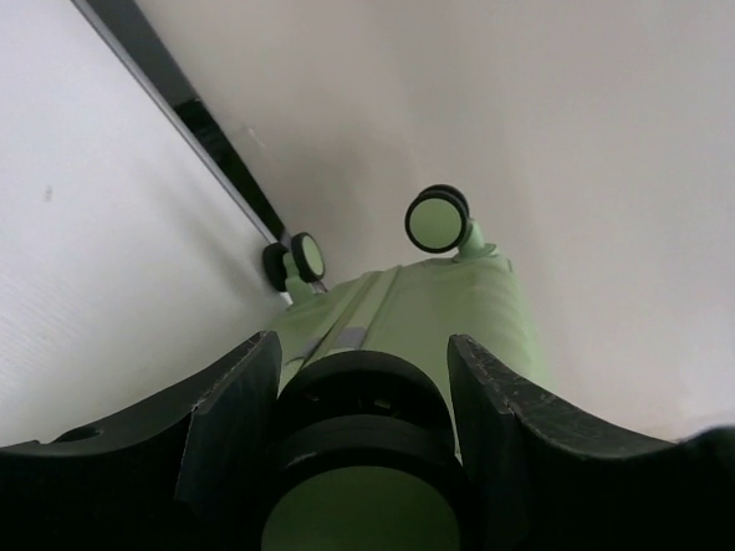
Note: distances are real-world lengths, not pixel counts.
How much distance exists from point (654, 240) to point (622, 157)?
0.441ft

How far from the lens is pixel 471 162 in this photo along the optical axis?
1.603ft

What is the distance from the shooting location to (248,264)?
1.633 ft

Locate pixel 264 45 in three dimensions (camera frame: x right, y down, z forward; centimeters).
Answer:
(-9.0, -20.0, 42.9)

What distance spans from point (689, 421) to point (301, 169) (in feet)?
2.650

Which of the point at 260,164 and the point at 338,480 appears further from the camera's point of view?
the point at 260,164

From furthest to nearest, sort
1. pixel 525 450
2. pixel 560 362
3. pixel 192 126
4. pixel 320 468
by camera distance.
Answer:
1. pixel 560 362
2. pixel 192 126
3. pixel 320 468
4. pixel 525 450

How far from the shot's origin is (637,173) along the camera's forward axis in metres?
0.480

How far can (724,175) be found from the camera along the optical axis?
0.484 m

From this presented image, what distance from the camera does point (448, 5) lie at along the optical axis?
388 mm

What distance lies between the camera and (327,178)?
0.527 meters

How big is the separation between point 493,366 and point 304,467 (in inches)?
1.86

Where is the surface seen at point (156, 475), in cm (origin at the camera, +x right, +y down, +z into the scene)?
(-3.0, 2.8, 6.8)

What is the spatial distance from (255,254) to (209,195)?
0.258 ft

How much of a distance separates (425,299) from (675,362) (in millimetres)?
556

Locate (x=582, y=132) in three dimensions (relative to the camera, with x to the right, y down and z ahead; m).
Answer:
(0.202, -0.134, 0.451)

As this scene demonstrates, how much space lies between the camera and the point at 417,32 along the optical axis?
1.329ft

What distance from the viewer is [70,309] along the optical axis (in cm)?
31.0

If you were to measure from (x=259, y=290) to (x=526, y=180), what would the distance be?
0.973 feet

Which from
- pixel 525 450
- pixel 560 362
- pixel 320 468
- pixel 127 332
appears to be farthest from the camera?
pixel 560 362

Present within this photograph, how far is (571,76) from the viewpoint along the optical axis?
416 mm

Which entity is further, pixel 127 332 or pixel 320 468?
pixel 127 332

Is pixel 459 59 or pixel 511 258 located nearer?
pixel 459 59
